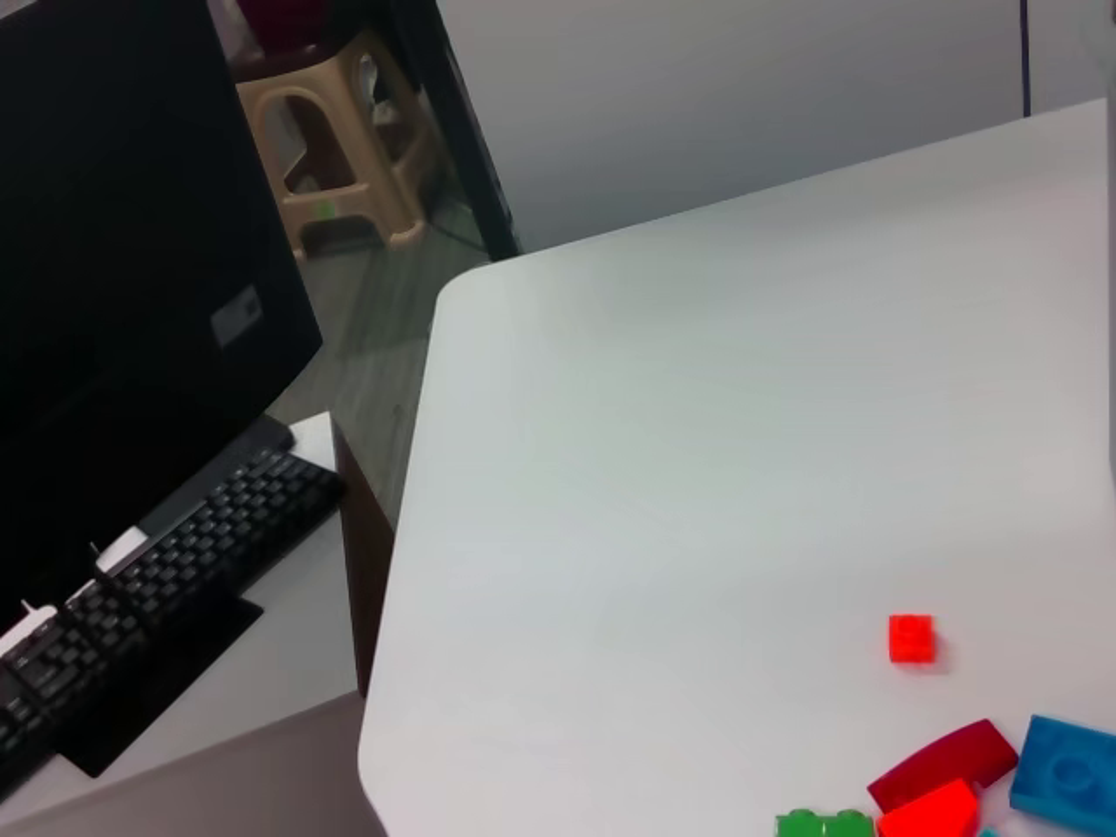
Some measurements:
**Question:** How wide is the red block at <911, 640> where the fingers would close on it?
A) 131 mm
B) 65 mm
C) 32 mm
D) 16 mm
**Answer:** D

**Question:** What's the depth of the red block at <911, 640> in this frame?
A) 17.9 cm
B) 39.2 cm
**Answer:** B

